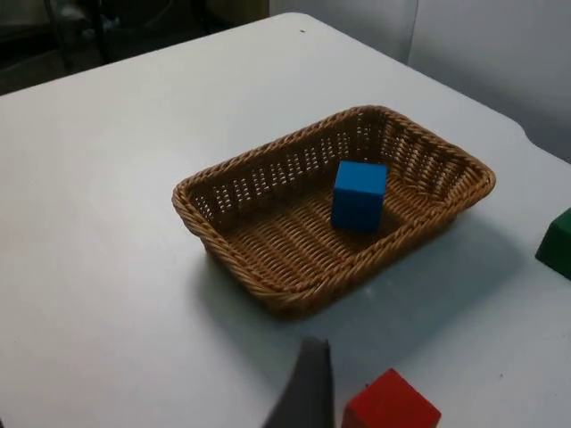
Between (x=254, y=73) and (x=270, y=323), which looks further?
(x=254, y=73)

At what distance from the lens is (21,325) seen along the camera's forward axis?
0.502m

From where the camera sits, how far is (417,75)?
87.3 centimetres

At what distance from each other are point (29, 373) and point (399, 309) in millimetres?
335

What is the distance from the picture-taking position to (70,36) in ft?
8.469

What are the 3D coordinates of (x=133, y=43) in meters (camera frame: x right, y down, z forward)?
(-0.758, -0.936, 2.747)

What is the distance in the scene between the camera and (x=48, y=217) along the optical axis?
1.992ft

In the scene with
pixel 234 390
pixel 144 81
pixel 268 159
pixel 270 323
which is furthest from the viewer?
pixel 144 81

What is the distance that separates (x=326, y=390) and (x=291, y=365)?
0.393 meters

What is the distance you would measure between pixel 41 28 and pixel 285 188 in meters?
2.348

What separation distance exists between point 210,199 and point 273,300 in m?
0.170

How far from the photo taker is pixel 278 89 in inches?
32.59

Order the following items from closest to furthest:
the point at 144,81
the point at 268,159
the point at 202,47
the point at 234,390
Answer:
the point at 234,390, the point at 268,159, the point at 144,81, the point at 202,47

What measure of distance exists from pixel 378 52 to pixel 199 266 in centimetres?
55.9

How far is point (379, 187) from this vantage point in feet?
1.825

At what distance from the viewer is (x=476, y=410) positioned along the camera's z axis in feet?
1.482

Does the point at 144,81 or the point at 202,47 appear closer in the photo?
the point at 144,81

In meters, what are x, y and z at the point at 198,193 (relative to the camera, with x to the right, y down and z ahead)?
(-0.088, -0.037, 0.556)

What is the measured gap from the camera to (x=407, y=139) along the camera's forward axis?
0.646 meters

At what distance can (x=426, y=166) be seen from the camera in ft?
2.083

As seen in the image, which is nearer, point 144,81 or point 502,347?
point 502,347

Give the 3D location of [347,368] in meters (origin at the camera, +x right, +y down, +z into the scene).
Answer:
(0.055, 0.122, 0.476)

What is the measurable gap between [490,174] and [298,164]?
208mm
